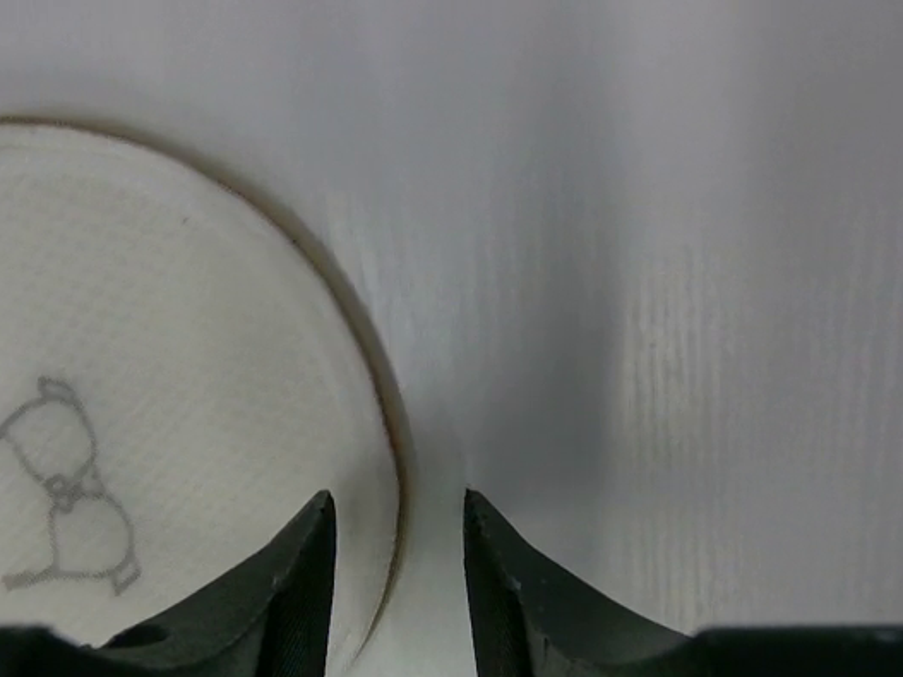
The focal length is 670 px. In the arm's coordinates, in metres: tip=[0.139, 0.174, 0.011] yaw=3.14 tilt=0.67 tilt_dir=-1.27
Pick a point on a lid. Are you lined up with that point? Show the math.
Lid: pixel (84, 410)
Where the gripper would land if lowered vertically: (401, 501)
Error right in the image ≈ -0.079 m
Error up in the image ≈ 0.018 m
Image right, in the arm's axes = (cos(yaw), sin(yaw)) = (cos(3.14), sin(3.14)) = (-1.000, 0.002)
Image up, in the arm's axes = (-sin(yaw), cos(yaw)) = (-0.002, -1.000)
Move = error right * image right + error up * image up = -0.079 * (-1.000, 0.002) + 0.018 * (-0.002, -1.000) = (0.079, -0.018) m
New position = tip + move = (0.139, 0.174) + (0.079, -0.018) = (0.218, 0.156) m
Distance to move = sqrt(0.079^2 + (-0.018)^2) = 0.081 m
Lined up (within 0.02 m)? 0.081 >= 0.02, so no
